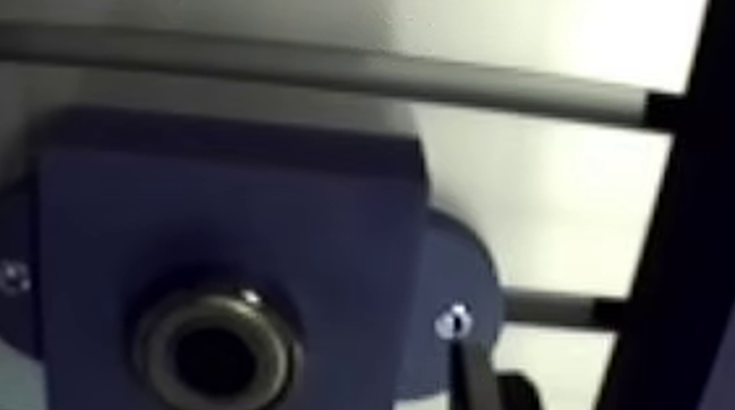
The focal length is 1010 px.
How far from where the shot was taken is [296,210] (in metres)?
0.188

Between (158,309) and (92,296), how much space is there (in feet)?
0.053

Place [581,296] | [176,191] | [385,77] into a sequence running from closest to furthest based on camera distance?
1. [176,191]
2. [385,77]
3. [581,296]

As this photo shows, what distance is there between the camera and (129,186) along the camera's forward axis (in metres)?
0.185

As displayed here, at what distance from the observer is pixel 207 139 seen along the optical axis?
0.194 metres

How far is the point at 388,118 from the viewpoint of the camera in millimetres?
206

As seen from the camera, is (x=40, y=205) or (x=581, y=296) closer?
(x=40, y=205)

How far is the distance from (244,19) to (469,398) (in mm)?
93

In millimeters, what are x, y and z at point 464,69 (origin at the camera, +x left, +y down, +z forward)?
(-20, -28, 208)

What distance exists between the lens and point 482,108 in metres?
0.206

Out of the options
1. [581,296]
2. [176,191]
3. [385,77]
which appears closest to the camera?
[176,191]

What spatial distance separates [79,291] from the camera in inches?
7.62

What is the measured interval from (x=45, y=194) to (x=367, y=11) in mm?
72

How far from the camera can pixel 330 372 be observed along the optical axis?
202 mm

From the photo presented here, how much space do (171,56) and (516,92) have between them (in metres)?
0.073

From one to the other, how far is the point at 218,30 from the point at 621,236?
0.097 meters

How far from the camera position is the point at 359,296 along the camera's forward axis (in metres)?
0.195

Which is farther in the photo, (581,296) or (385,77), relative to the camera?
(581,296)

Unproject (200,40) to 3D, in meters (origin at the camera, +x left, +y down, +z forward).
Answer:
(0.034, -0.034, 0.203)

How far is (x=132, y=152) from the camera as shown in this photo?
18.4 cm

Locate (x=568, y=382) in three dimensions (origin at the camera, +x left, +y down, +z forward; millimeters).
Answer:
(-48, 42, 234)

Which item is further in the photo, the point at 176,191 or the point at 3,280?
the point at 3,280

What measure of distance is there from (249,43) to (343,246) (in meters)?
0.048
